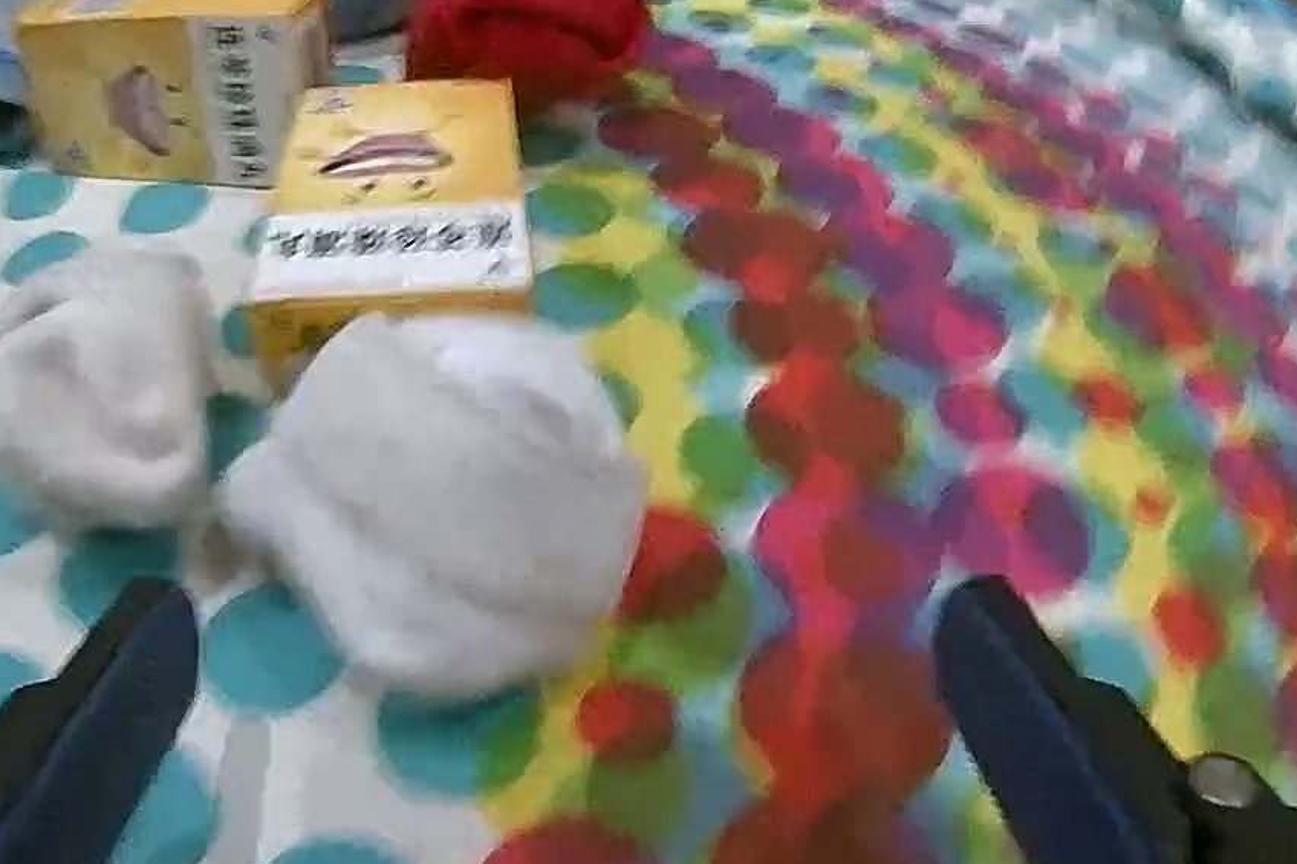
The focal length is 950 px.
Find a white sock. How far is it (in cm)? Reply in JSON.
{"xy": [450, 487], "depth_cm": 11.7}
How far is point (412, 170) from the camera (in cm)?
19.2
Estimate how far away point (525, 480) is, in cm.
11.8
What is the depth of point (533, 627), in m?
0.12
